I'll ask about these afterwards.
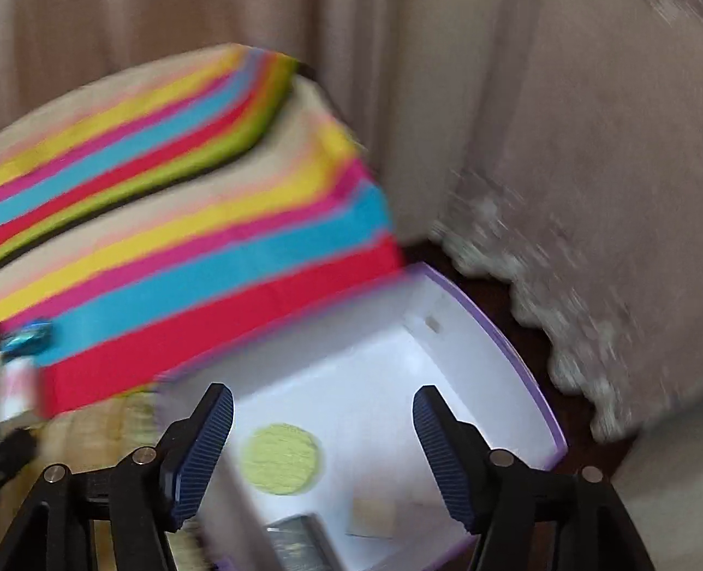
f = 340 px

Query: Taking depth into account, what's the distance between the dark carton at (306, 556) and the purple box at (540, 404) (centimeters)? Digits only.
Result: 26.8
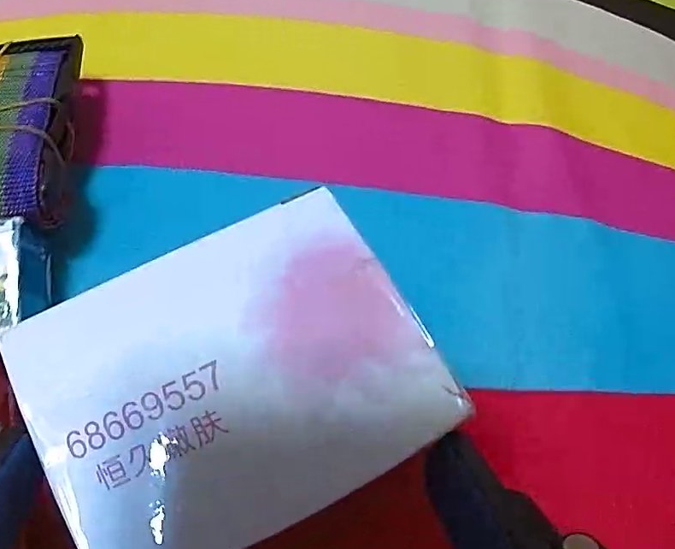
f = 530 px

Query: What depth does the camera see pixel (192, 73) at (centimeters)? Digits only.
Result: 18.6
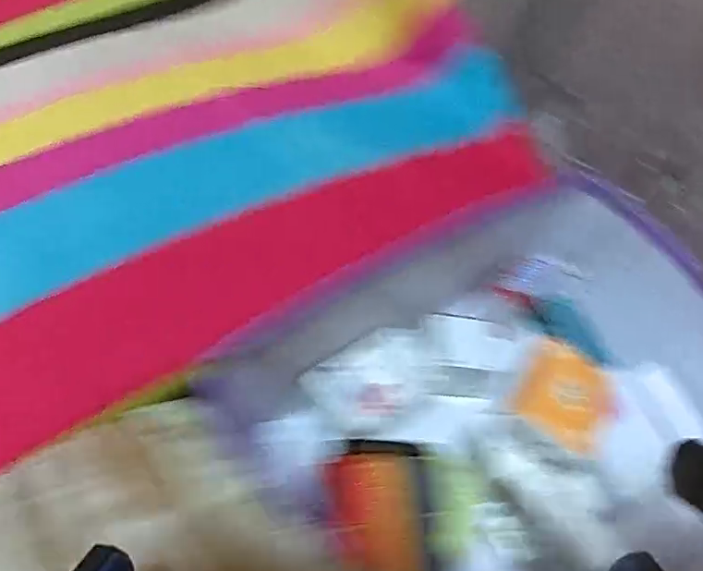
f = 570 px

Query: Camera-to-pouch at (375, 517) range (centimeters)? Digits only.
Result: 25.6
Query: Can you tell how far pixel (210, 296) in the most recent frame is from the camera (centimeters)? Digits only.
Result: 25.1
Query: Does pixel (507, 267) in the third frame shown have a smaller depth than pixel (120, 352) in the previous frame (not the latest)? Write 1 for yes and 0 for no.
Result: 0
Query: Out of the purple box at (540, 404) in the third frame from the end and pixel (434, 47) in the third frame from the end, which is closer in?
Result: purple box at (540, 404) in the third frame from the end
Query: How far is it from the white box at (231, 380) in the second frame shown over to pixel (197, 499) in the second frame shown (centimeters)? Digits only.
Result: 2.5
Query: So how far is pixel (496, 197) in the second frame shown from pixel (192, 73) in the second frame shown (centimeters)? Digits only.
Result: 12.2
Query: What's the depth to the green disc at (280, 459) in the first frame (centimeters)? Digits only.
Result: 31.0
